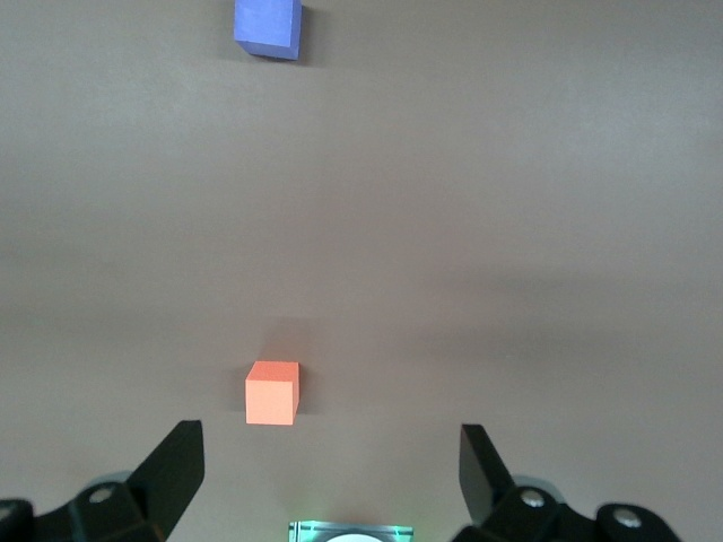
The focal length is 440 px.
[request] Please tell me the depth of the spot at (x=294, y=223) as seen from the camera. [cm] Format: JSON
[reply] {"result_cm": 56.7}
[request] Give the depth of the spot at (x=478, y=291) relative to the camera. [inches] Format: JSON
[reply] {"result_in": 23.3}
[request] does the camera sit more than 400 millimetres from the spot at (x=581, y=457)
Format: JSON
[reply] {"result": true}
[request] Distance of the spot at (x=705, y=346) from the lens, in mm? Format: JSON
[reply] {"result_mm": 617}
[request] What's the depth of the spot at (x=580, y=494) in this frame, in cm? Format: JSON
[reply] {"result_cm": 67.3}
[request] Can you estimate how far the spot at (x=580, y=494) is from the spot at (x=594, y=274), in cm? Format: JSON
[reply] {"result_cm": 35.2}
